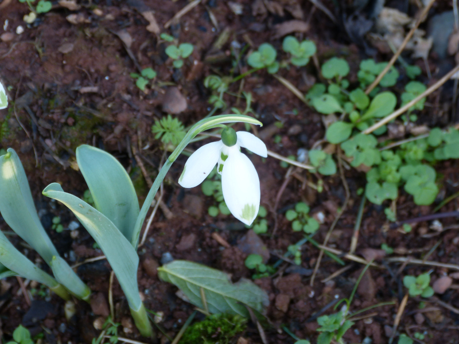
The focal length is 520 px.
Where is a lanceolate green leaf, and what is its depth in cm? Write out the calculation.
Pixel: (105, 241)
Opposite edges: (57, 183), (140, 307)
Apparent size = sqrt((140 - 57)^2 + (307 - 183)^2) = 149 px
Actual size: about 4.6 cm
Depth = focal length * actual size / apparent size = 520 * 4.6 / 149 = 16.1 cm
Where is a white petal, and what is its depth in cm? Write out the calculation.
Pixel: (241, 187)
Opposite edges: (232, 147), (248, 225)
Apparent size = sqrt((248 - 232)^2 + (225 - 147)^2) = 80 px
Actual size: about 2.4 cm
Depth = focal length * actual size / apparent size = 520 * 2.4 / 80 = 15.6 cm
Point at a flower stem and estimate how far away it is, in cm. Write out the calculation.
Pixel: (150, 200)
Opposite edges: (131, 243), (176, 149)
Apparent size = sqrt((176 - 131)^2 + (243 - 149)^2) = 104 px
Actual size: about 3.1 cm
Depth = focal length * actual size / apparent size = 520 * 3.1 / 104 = 15.5 cm
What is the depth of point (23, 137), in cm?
22.1
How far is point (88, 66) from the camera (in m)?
0.229
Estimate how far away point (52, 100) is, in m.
0.222
